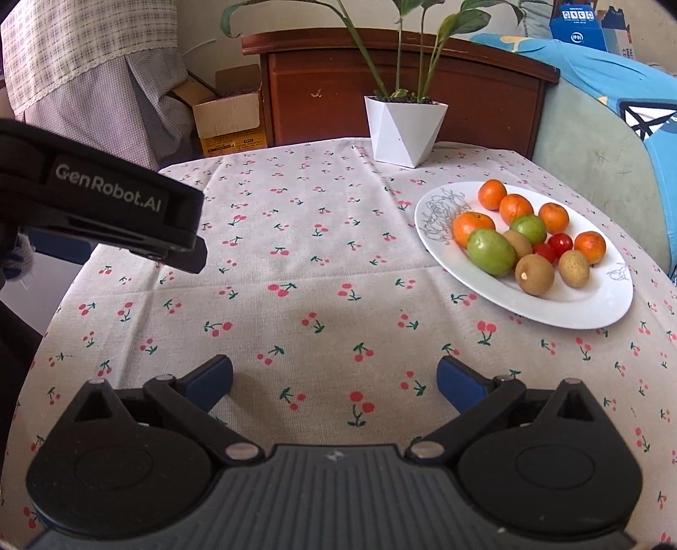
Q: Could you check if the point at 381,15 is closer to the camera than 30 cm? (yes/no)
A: no
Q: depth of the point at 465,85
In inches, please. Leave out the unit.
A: 14.7
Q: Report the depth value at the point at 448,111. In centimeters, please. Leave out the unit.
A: 40.3
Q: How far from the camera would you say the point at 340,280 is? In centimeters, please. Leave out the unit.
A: 20.7
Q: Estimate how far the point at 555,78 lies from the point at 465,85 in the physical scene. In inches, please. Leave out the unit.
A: 7.0
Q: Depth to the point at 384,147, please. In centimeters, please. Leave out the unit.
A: 36.5
